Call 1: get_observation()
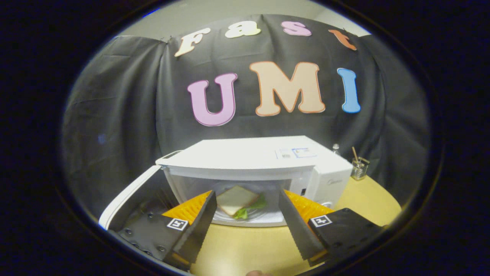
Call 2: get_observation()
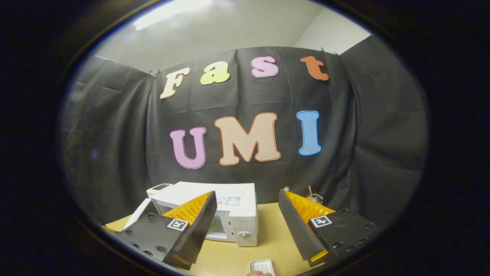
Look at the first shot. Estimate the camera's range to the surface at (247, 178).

The surface at (247, 178) sits about 22cm away.

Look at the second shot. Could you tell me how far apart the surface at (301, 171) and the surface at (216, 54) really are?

I get 119cm.

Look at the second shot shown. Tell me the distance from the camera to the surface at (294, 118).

About 68cm.

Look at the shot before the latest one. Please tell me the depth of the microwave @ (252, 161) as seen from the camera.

Around 24cm.

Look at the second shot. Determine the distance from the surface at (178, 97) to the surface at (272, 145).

79cm or so.

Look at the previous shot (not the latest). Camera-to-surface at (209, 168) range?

Approximately 22cm.

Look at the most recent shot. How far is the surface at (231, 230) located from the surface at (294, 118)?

~72cm

